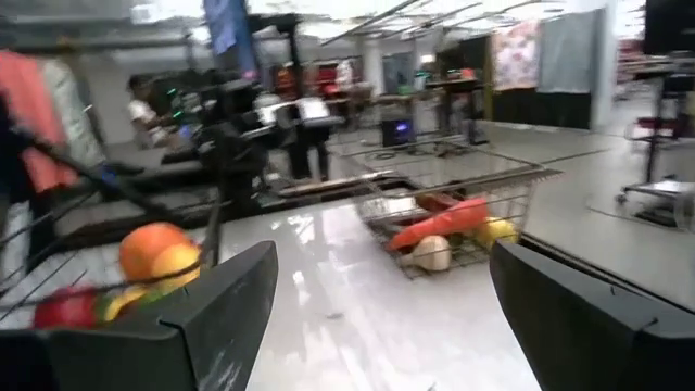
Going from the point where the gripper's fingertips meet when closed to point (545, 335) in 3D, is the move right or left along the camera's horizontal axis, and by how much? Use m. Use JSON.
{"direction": "right", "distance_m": 0.038}

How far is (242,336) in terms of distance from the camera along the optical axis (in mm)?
91

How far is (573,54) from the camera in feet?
15.894

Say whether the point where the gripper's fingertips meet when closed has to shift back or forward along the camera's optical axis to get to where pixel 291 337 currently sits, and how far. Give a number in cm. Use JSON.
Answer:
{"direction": "forward", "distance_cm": 26.1}

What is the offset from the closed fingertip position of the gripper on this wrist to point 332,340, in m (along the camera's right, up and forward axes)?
(-0.029, -0.127, 0.251)

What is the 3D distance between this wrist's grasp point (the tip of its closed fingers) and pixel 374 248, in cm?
44.9

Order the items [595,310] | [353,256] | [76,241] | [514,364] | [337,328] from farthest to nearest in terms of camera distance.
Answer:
[76,241] → [353,256] → [337,328] → [514,364] → [595,310]

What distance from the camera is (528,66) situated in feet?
16.357

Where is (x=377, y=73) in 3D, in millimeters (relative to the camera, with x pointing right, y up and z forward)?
(368, 1714, 4898)

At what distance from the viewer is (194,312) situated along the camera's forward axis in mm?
67

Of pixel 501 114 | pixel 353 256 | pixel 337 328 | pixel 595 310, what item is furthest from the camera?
pixel 501 114

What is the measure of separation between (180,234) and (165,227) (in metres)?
0.022

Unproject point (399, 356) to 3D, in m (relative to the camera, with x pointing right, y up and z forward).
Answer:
(0.045, -0.148, 0.330)

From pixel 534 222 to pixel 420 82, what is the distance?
301.1 cm

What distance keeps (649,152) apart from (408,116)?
282.1 cm

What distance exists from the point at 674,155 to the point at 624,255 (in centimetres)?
201.8

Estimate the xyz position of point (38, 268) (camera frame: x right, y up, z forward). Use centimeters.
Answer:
(-53.1, -12.1, 59.7)

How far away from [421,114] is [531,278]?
17.051 feet

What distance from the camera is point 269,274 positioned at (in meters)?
0.108

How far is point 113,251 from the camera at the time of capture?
25.35 inches

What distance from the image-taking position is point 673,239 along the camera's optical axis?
2148 millimetres

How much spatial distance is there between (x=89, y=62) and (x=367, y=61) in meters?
3.436

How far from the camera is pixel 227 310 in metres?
0.081

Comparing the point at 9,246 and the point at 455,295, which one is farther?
the point at 9,246

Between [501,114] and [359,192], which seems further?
[501,114]

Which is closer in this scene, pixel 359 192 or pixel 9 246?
pixel 9 246

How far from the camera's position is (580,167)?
12.218 feet
